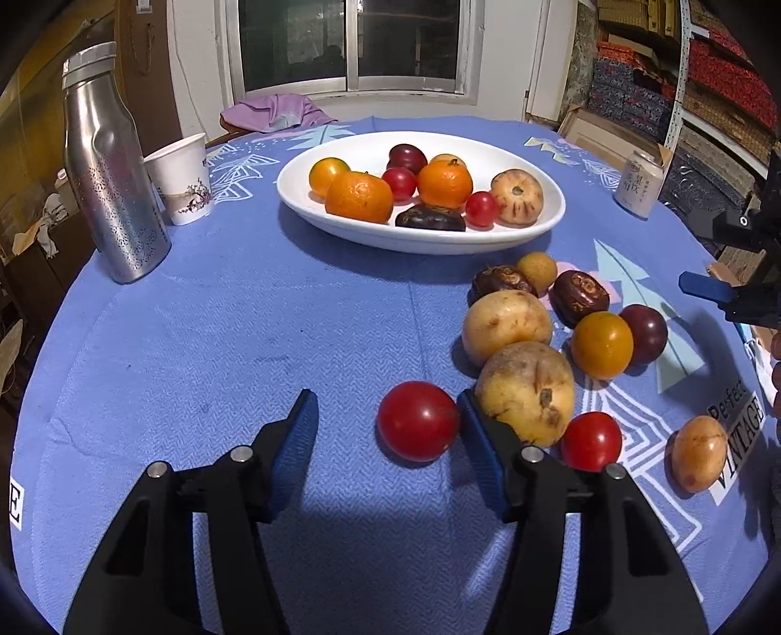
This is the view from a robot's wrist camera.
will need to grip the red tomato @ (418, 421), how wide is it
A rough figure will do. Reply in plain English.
Close to 0.03 m.

